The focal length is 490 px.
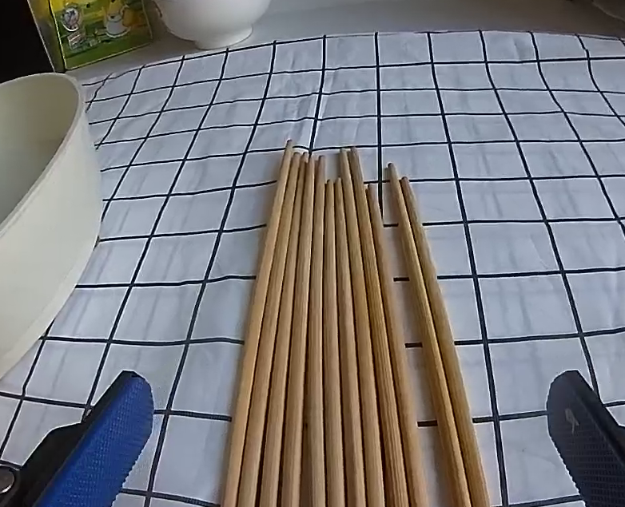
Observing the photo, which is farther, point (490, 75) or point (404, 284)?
point (490, 75)

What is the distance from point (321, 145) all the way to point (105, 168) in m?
0.170

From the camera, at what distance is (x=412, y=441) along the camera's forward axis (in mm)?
179

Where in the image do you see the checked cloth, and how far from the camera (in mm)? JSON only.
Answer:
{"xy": [547, 219], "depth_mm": 254}

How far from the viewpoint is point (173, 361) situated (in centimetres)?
22.5

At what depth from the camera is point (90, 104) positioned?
0.441 m

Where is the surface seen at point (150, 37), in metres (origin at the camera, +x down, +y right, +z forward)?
(-0.267, -0.206, 0.548)

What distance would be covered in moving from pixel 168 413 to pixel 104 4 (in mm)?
528

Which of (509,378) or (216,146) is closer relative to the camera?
(509,378)

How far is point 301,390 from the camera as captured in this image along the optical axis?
0.203m

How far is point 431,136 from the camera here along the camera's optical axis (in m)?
0.323

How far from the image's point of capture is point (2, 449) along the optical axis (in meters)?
0.199

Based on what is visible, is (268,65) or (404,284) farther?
(268,65)

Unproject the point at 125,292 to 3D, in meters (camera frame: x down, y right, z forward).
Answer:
(0.022, -0.105, 0.263)

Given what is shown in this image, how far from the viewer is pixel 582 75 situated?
1.166ft

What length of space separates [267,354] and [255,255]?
6.4cm

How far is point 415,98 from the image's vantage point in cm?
35.9

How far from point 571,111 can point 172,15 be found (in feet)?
1.260
